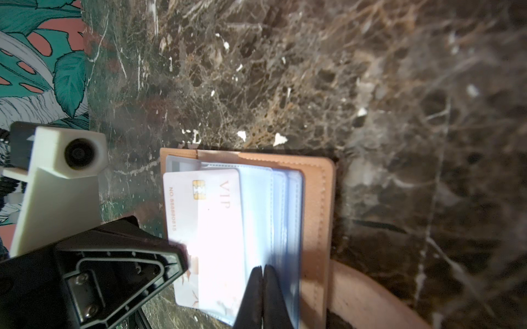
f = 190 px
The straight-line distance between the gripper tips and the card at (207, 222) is 41 mm.
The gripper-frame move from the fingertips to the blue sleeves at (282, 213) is 11 mm to the right, 33 mm up and 6 mm forward.
